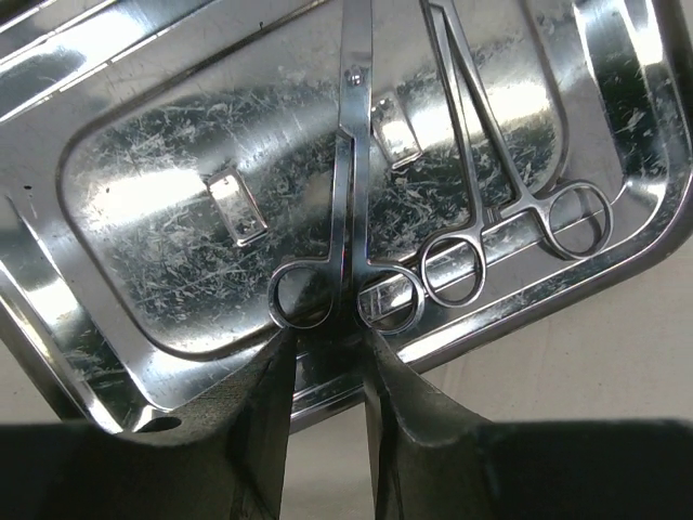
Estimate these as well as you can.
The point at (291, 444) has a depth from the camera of 6.6 inches.
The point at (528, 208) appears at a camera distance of 5.8 inches.
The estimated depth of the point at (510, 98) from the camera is 5.6 inches.
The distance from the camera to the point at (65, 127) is 5.5 inches.
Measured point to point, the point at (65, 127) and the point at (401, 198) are 4.6 inches apart.
